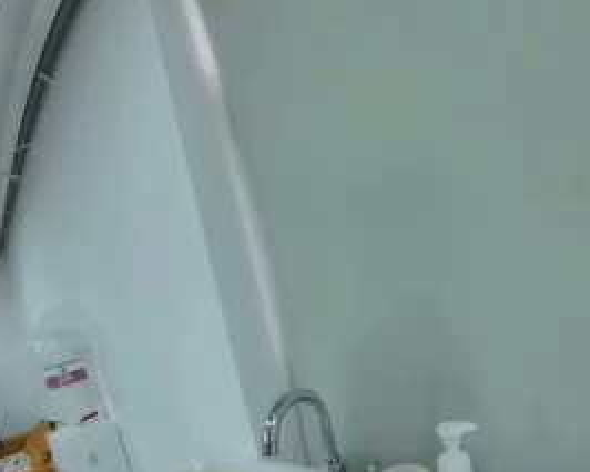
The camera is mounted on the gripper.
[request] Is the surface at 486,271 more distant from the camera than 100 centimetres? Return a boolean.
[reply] False
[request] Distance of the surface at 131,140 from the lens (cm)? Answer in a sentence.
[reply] The camera is 98.7 centimetres from the surface at 131,140.
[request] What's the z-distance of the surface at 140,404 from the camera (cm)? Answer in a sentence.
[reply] Its depth is about 102.6 centimetres.
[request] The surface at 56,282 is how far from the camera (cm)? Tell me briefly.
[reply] 160.6 centimetres from the camera.
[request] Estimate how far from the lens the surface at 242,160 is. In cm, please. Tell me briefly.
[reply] Close to 91.8 centimetres.
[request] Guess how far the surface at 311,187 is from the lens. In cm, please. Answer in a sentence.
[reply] The surface at 311,187 sits about 79.0 centimetres away.
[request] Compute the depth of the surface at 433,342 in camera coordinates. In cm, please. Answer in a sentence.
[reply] I'd say 60.5 centimetres.
